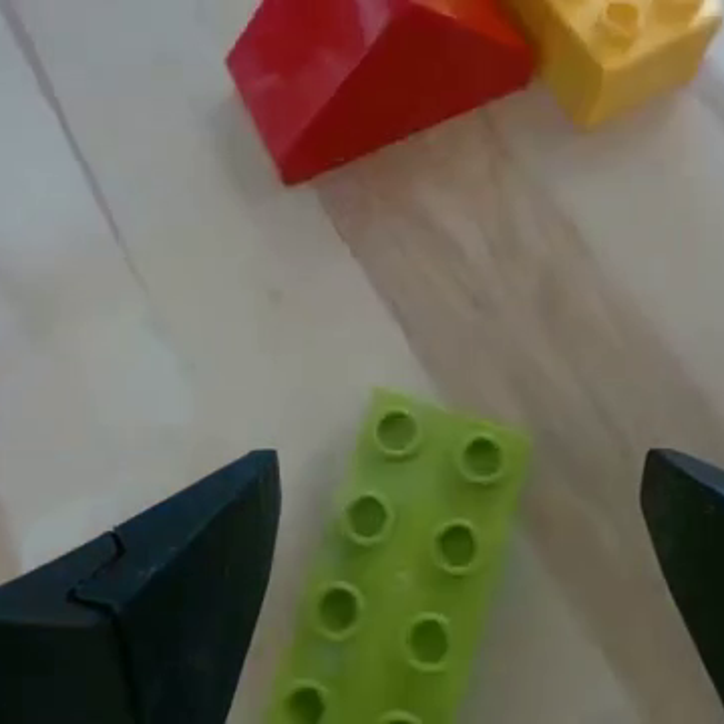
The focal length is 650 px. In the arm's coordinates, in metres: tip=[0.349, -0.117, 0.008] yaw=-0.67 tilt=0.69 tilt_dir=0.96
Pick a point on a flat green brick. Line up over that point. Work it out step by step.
Flat green brick: pixel (409, 564)
Where the gripper would land: (471, 489)
Offset right in the image ≈ -0.011 m
Offset up in the image ≈ -0.013 m
Image right, in the arm's axes = (cos(yaw), sin(yaw)) = (cos(-0.67), sin(-0.67)) = (0.784, -0.621)
Image up, in the arm's axes = (-sin(yaw), cos(yaw)) = (0.621, 0.784)
Move = offset right × image right + offset up × image up = -0.011 × (0.784, -0.621) + (-0.013) × (0.621, 0.784) = (-0.017, -0.003) m
Target = tip + move = (0.349, -0.117) + (-0.017, -0.003) = (0.332, -0.120) m
Distance to move = √((-0.017)² + (-0.003)²) = 0.017 m
Lined up already (within 0.02 m)? 0.017 < 0.02, so yes
